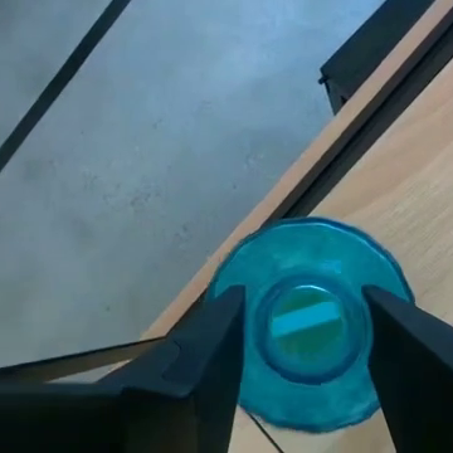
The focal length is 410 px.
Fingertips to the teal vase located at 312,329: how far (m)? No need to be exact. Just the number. 0.01
